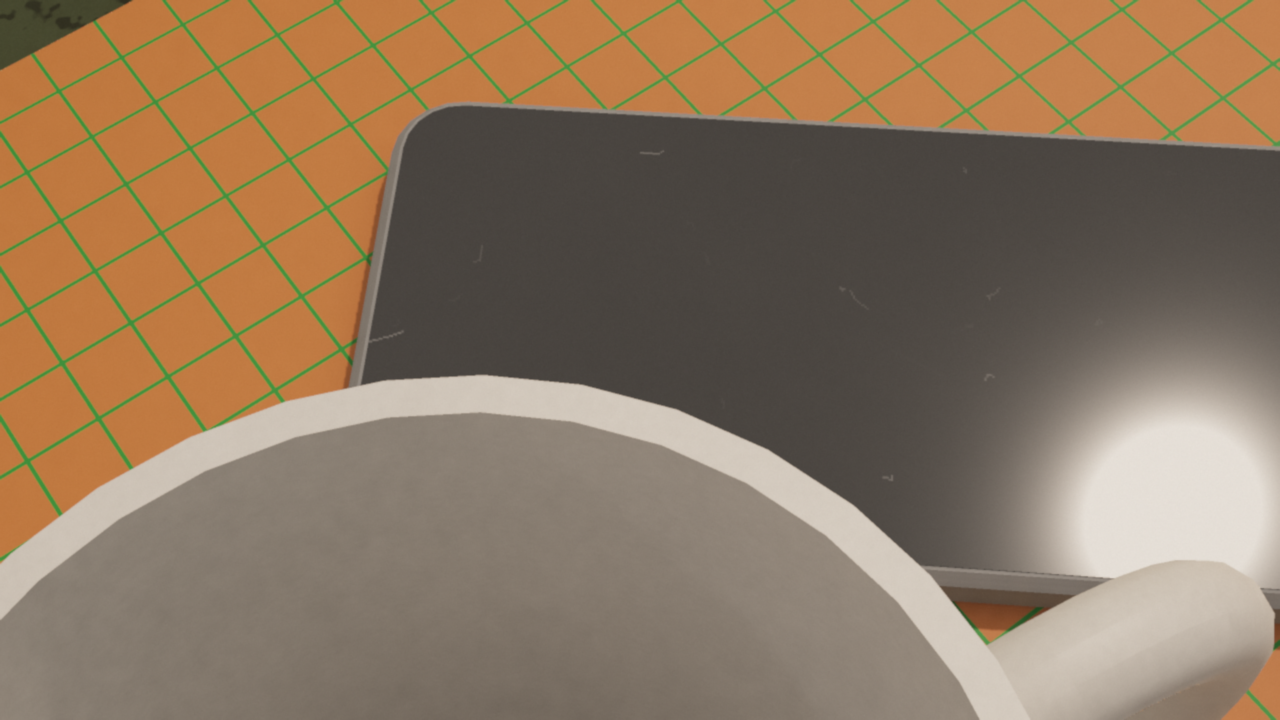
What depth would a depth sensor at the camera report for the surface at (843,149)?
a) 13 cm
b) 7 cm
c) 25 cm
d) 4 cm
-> c) 25 cm
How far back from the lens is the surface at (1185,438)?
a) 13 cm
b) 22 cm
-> b) 22 cm
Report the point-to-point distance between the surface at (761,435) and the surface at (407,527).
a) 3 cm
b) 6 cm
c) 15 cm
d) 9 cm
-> d) 9 cm
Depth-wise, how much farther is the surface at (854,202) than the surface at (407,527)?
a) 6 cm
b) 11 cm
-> b) 11 cm
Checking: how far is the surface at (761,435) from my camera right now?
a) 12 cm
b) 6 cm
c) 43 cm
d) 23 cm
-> d) 23 cm
